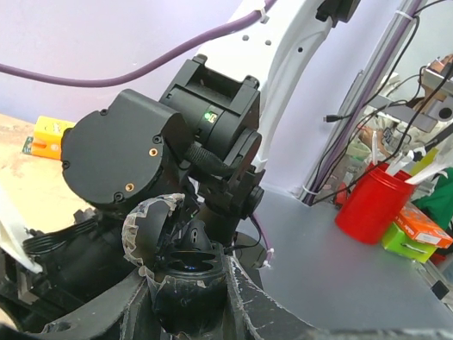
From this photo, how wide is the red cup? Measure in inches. 4 inches
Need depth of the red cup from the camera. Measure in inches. 27 inches
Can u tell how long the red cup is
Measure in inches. 6 inches
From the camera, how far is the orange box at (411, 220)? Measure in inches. 28 inches
